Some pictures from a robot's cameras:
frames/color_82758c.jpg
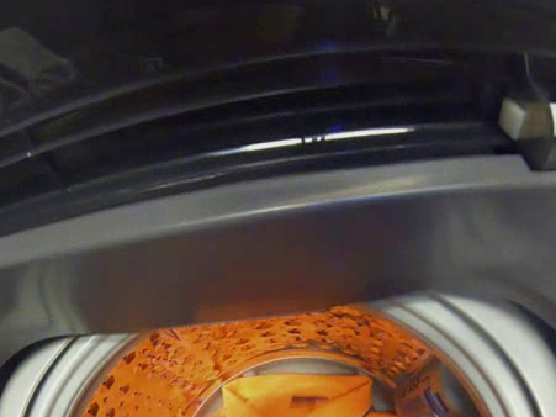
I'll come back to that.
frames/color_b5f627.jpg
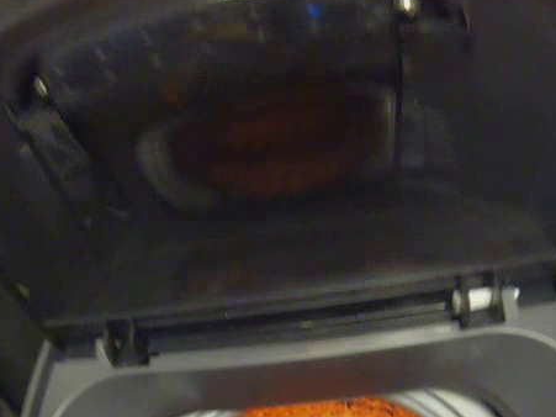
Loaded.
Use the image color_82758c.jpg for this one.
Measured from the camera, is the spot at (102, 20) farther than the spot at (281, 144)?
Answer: No.
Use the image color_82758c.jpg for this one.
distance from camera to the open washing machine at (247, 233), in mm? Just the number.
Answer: 104
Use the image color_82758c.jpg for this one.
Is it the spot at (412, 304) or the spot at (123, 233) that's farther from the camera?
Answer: spot at (412, 304)
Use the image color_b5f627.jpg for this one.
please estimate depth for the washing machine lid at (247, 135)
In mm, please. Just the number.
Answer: 176
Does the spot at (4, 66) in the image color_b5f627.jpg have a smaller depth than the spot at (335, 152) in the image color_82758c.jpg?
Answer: No.
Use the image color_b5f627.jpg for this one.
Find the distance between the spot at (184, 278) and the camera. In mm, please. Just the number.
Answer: 222
